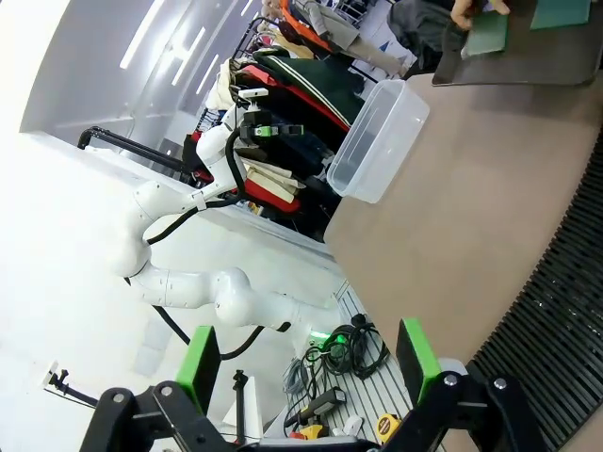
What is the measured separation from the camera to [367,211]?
35.10 inches

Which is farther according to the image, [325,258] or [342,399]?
[325,258]

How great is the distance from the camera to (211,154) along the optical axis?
87.8cm

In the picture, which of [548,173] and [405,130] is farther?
[405,130]

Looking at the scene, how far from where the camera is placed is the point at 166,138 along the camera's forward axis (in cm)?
586.6

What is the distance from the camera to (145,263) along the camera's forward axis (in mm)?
860

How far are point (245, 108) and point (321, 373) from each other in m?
0.789

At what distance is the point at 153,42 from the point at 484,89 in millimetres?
3615

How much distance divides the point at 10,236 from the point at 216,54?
5138mm

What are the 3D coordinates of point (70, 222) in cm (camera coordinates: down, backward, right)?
(-7.3, -179.2, -145.5)

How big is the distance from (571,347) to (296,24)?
3.355 metres

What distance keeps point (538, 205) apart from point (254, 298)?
0.755m

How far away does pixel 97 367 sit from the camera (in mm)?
2172

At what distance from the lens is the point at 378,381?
29.81 inches

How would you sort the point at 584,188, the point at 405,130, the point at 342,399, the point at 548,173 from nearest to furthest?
the point at 584,188 → the point at 548,173 → the point at 405,130 → the point at 342,399

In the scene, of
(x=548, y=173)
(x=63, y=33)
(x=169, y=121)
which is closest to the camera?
(x=548, y=173)

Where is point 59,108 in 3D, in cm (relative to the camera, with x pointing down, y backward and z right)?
(-91.9, -192.3, -177.3)

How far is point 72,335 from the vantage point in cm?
205.0

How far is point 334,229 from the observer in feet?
3.410

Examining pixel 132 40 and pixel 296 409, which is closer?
pixel 296 409

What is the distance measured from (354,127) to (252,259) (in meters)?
1.310

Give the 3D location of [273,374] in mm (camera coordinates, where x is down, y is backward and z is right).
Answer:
(1021, -2338, -207)

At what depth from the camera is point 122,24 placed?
2.152m
